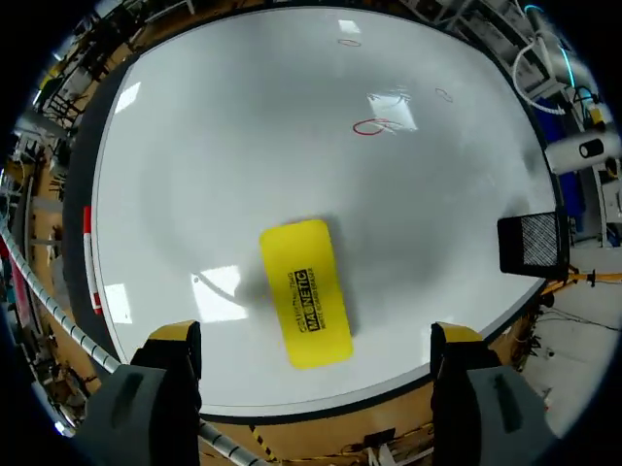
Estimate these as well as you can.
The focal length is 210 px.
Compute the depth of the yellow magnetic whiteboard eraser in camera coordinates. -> 13.8 centimeters
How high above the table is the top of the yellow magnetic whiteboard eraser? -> 2.7 centimeters
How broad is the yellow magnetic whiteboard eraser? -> 4.7 centimeters
